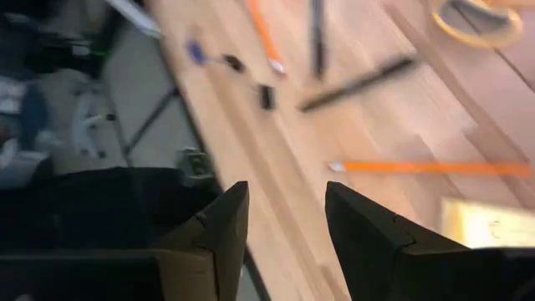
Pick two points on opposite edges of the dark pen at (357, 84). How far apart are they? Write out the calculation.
Physical span ≈ 13.6 cm
Edges: (301, 111), (414, 58)
Span in pixels = √((414 − 301)² + (111 − 58)²) = 125 px
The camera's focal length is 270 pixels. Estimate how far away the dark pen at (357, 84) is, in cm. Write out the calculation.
Distance = focal length × physical span / span in pixels = 270 × 13.6 / 125 = 29.4 cm
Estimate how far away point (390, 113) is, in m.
0.28
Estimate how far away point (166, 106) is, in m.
1.95
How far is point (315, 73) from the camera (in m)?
0.34
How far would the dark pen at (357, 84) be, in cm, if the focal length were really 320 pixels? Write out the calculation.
Distance = focal length × physical span / span in pixels = 320 × 13.6 / 125 = 34.8 cm
